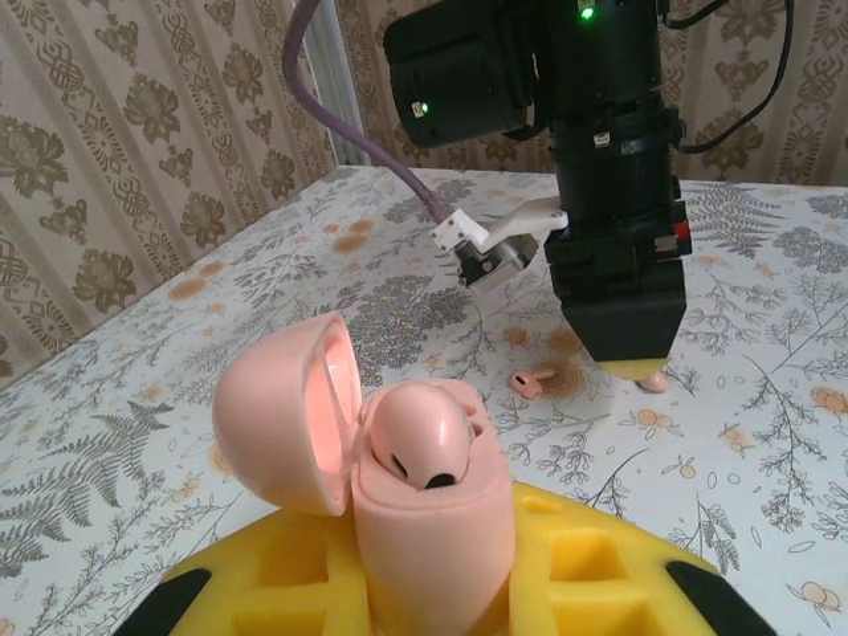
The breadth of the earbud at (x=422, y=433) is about 0.5 inches.
